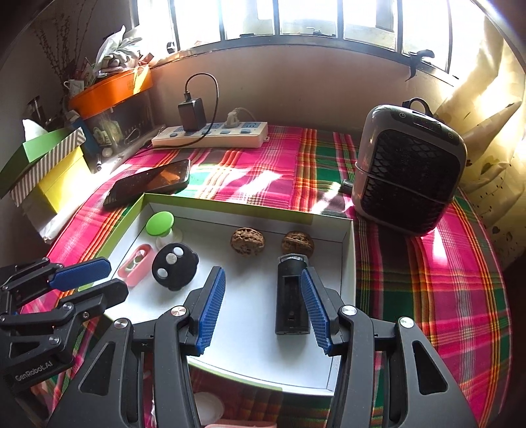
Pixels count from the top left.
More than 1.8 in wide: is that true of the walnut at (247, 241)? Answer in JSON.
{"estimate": false}
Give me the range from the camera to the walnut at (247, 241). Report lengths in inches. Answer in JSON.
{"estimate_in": 7}
